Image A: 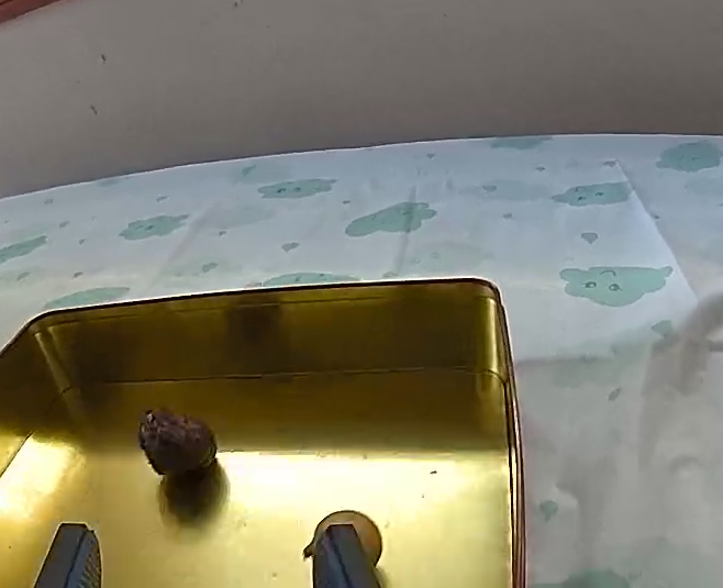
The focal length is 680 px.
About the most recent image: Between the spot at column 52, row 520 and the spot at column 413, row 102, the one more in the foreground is the spot at column 52, row 520.
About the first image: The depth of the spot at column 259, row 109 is 75.9 centimetres.
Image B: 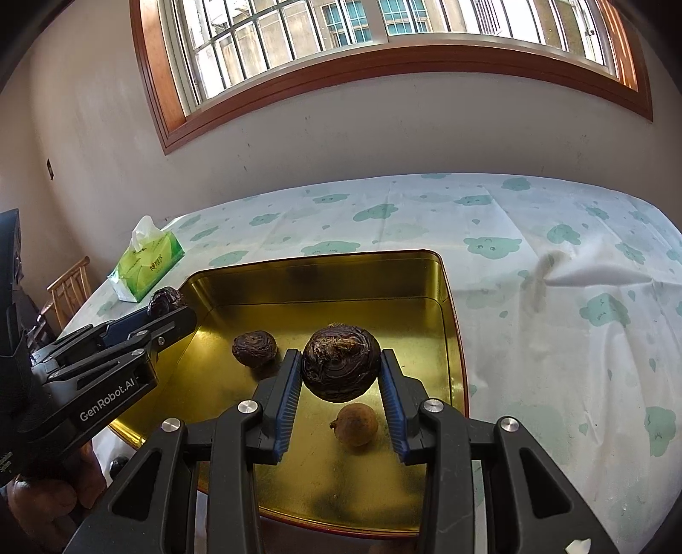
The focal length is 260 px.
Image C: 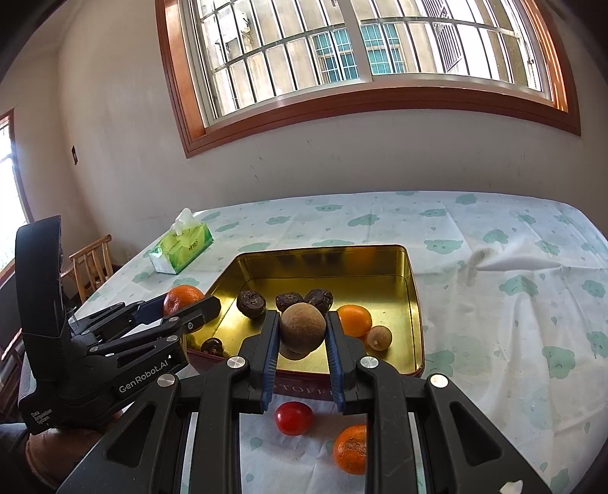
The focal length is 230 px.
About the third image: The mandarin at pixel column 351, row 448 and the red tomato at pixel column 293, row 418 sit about 5.2 centimetres from each other.
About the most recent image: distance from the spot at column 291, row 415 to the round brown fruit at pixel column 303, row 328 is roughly 9.8 centimetres
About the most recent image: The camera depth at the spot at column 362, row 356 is 8.3 centimetres.
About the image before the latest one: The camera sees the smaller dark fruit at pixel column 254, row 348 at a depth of 18.3 centimetres.
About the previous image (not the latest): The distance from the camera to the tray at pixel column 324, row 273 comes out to 21.7 centimetres.
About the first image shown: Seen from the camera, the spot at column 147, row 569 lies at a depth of 23.3 centimetres.
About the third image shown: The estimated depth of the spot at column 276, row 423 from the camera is 15.2 centimetres.
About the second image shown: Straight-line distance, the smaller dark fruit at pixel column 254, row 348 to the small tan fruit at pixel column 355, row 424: 9.5 centimetres.
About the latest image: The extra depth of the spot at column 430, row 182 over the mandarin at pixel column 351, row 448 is 47.2 centimetres.
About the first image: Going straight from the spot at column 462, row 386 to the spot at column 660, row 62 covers 50.4 centimetres.
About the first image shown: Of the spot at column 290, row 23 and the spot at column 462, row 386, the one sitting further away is the spot at column 290, row 23.
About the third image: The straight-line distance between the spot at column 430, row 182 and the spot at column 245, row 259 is 56.8 centimetres.
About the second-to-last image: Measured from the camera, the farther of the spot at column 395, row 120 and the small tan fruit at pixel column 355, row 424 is the spot at column 395, row 120.
